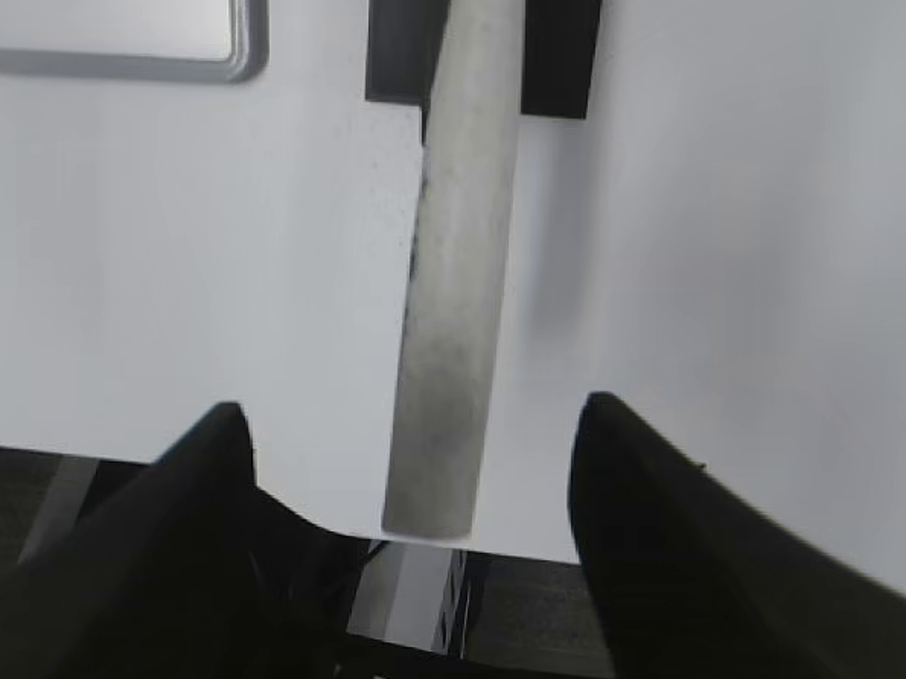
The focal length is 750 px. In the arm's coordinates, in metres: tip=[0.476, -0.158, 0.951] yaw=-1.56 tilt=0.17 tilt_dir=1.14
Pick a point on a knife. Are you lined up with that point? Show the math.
Knife: pixel (449, 317)
Spot straight below the gripper: (429, 396)
Error right in the image: about 0.003 m
Error up in the image: about 0.015 m
Image right, in the arm's axes = (cos(yaw), sin(yaw)) = (cos(-1.56), sin(-1.56)) = (0.011, -1.000)
Image up, in the arm's axes = (-sin(yaw), cos(yaw)) = (1.000, 0.011)
Move = error right * image right + error up * image up = 0.003 * (0.011, -1.000) + 0.015 * (1.000, 0.011) = (0.015, -0.003) m
Goal = tip + move = (0.476, -0.158) + (0.015, -0.003) = (0.491, -0.161) m
Distance to move = sqrt(0.015^2 + (-0.003)^2) = 0.015 m
Lined up (within 0.02 m)? 0.015 < 0.02, so yes
